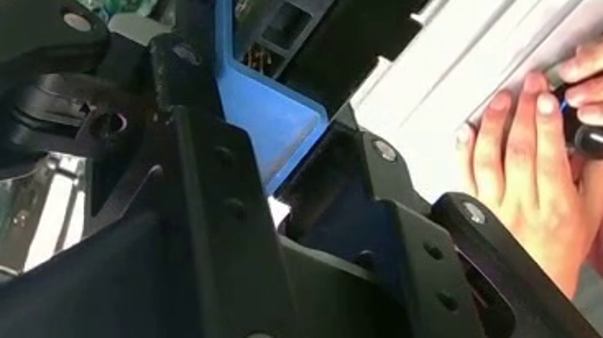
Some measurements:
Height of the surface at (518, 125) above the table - 2.9 cm
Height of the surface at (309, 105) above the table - 30.6 cm
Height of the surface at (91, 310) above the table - 36.4 cm
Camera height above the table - 41.0 cm
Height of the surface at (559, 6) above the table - 0.0 cm
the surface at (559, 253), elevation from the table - 6.5 cm
